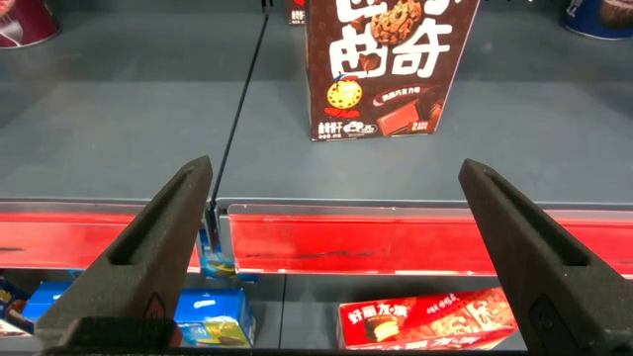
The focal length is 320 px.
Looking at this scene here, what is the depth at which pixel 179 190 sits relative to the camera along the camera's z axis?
99mm

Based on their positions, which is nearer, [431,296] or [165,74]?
[165,74]

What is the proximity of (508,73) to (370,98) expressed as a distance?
0.163 m

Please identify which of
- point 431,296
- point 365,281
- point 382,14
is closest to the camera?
point 382,14

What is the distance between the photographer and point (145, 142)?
9.35 inches

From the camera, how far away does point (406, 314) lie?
452 millimetres

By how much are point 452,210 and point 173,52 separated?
0.976ft

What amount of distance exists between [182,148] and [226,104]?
0.186ft

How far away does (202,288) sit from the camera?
19.00 inches

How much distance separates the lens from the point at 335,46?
7.23 inches

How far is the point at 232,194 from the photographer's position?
0.204 metres

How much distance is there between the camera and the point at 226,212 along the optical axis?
0.665 feet

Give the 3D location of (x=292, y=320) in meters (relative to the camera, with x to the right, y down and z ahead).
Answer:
(-0.042, 0.248, 0.559)

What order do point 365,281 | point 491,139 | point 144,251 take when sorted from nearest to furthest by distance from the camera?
point 144,251 → point 491,139 → point 365,281

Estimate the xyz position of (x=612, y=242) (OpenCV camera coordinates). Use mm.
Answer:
(183, 40, 198)

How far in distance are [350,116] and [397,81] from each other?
37 mm

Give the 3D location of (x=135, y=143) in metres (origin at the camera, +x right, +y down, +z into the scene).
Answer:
(-0.134, -0.025, 0.238)

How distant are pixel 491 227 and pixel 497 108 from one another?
0.191 m

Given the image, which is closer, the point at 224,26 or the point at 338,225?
the point at 338,225

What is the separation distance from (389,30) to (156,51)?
0.829 ft

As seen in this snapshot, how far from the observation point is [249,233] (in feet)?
0.661

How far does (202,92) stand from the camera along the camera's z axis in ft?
0.912

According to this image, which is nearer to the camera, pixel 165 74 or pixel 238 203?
pixel 238 203
